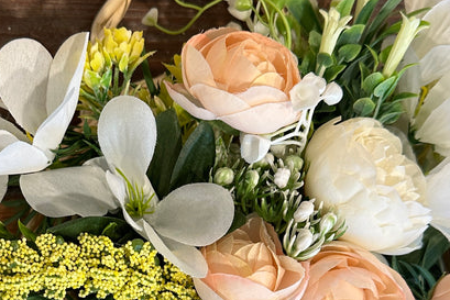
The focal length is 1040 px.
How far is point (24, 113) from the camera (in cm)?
46.3
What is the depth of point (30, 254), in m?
0.434
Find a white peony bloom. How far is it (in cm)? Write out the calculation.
Location: (368, 185)
Edges: (324, 125), (415, 248)
Size in pixels = √((415 − 324)² + (248 − 125)²) = 153 px
Physical size ≈ 6.6 cm
Distance = focal length × physical size / size in pixels = 1040 × 6.6 / 153 = 44.9 cm
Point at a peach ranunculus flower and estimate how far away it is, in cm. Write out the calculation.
Location: (238, 80)
Edges: (182, 62), (299, 112)
Size in pixels = √((299 − 182)² + (112 − 62)²) = 127 px
Physical size ≈ 5.4 cm
Distance = focal length × physical size / size in pixels = 1040 × 5.4 / 127 = 44.2 cm
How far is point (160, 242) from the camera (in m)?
0.435
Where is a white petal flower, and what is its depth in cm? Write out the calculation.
Location: (134, 190)
Edges: (26, 175), (225, 232)
Size in pixels = √((225 − 26)² + (232 − 175)²) = 207 px
Physical size ≈ 8.8 cm
Distance = focal length × physical size / size in pixels = 1040 × 8.8 / 207 = 44.2 cm
